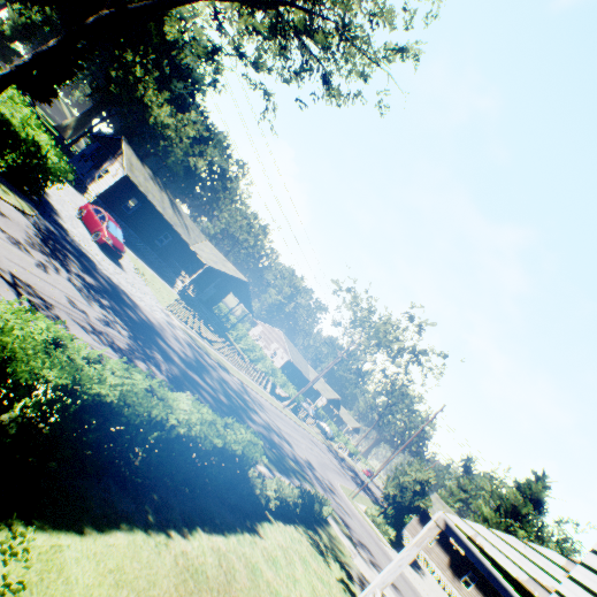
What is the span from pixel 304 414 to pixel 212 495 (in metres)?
40.6

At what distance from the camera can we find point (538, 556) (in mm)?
5141

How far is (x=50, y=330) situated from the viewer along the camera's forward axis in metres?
5.66

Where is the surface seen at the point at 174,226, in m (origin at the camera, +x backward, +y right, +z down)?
(-39.63, -12.94, -7.42)

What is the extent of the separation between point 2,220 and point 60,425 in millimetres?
11062

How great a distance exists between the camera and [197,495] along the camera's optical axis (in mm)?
8945

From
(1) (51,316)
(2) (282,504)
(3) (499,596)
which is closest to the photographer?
(1) (51,316)

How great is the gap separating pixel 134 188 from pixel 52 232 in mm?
21087

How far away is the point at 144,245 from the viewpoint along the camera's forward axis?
40.2 m

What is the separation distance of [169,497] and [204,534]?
3.83 ft

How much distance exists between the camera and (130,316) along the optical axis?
56.8ft

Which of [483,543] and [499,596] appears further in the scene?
[499,596]

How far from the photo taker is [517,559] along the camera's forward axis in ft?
17.9

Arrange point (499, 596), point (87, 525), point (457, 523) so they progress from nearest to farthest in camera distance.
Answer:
point (87, 525)
point (457, 523)
point (499, 596)

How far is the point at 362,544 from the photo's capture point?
21.4 metres

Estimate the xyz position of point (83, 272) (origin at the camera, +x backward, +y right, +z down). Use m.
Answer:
(-16.54, -9.35, -1.08)

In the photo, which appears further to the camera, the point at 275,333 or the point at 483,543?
the point at 275,333

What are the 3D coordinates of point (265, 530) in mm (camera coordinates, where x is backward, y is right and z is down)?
(-11210, -1033, 7325)

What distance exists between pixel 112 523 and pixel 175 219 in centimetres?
3845

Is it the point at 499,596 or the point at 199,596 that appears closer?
the point at 199,596

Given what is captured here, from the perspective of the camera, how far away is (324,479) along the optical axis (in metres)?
28.1

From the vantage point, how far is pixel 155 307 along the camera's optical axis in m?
23.8

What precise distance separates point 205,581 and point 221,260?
131 feet
